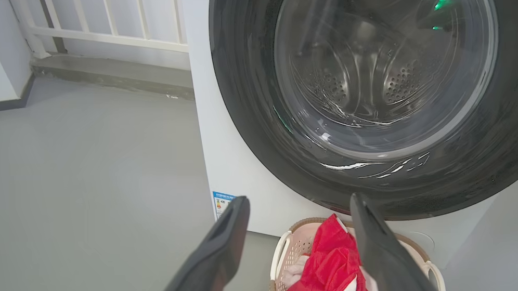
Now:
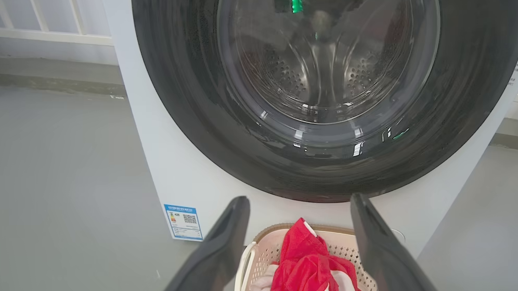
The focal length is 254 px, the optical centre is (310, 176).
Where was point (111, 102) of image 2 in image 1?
[168, 101]
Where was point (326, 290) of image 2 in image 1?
[354, 280]
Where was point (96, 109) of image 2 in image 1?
[154, 106]
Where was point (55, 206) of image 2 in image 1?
[117, 187]
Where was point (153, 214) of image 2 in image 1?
[199, 202]
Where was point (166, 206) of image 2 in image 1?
[214, 193]
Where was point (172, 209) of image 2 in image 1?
[219, 196]
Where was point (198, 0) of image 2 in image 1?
[262, 16]
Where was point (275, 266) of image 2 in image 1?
[306, 257]
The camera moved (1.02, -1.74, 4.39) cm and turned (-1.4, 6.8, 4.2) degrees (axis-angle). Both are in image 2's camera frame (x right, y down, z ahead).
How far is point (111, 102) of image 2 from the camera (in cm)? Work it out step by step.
Same point in image 1: (168, 101)
Lens distortion: too large to triangulate
Depth by eye: about 119.3 cm
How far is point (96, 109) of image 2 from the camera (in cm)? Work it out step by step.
Same point in image 1: (154, 106)
Lens distortion: too large to triangulate
Depth by eye: about 112.4 cm
